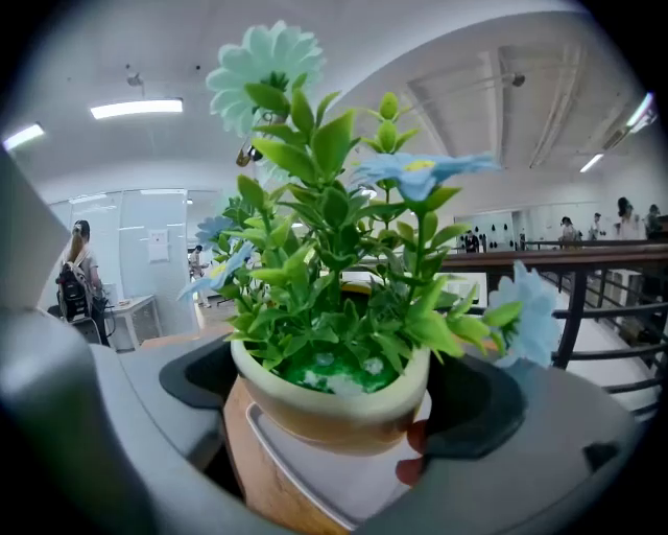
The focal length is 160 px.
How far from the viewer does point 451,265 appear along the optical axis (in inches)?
23.44

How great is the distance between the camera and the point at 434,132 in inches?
106.34

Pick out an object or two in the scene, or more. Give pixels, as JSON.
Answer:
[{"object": "tray", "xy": [313, 481]}, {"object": "cream pot", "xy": [331, 403]}]
